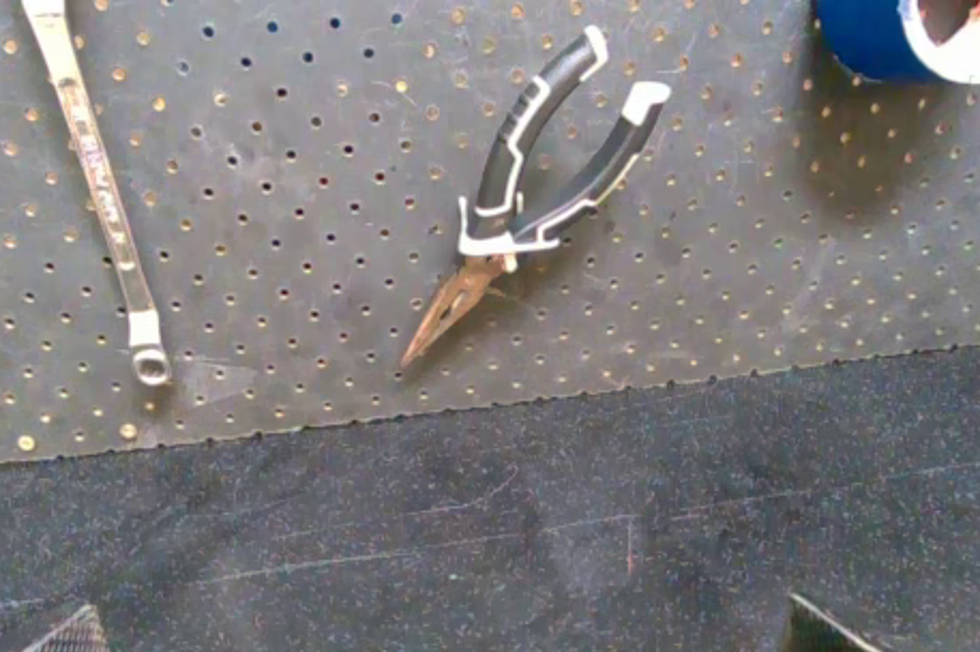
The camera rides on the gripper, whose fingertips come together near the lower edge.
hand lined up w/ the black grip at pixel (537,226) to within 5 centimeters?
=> Yes
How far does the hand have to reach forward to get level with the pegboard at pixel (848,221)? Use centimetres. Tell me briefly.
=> Roughly 30.7 centimeters.
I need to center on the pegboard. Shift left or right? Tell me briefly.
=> I'm going with right.
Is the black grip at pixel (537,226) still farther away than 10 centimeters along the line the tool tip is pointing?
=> Yes
